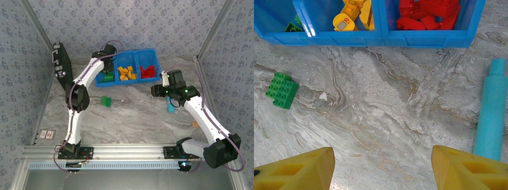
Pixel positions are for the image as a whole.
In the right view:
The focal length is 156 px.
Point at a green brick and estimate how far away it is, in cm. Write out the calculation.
Location: (281, 89)
Edges: (280, 107), (291, 81)
Size in the image = sqrt((291 - 280)**2 + (107 - 81)**2) = 28 px
Actual size ~ 6.2 cm
Distance from the camera = focal length * actual size / size in the image = 156 * 6.2 / 28 = 34.5 cm
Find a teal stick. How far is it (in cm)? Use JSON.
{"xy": [491, 114], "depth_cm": 23.2}
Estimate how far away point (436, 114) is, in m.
0.281
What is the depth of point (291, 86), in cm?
35.5
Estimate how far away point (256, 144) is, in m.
0.361
